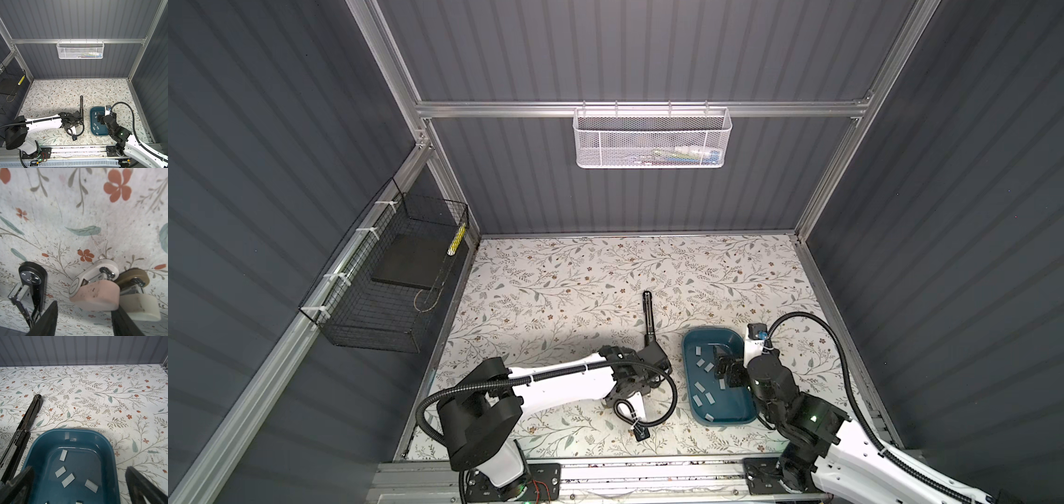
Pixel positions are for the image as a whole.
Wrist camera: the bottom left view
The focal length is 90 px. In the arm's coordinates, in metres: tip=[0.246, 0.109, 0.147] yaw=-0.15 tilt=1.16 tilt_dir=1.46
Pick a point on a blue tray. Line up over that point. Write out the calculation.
Blue tray: at (43, 450)
Where the gripper would land: (83, 486)
Gap right in the picture ~ -0.091 m
Gap up in the picture ~ 0.064 m
Picture right, in the arm's axes = (cos(yaw), sin(yaw)) = (cos(-0.15), sin(-0.15)) = (0.989, -0.149)
Picture up, in the arm's axes = (-sin(yaw), cos(yaw)) = (0.149, 0.989)
Move = gap right * picture right + gap up * picture up = -0.091 * (0.989, -0.149) + 0.064 * (0.149, 0.989) = (-0.080, 0.077) m
Goal = tip + move = (0.246, 0.109) + (-0.080, 0.077) = (0.166, 0.186) m
Length of the move = sqrt((-0.080)**2 + 0.077**2) = 0.111 m
Already lined up (within 0.02 m)? 0.111 >= 0.02, so no
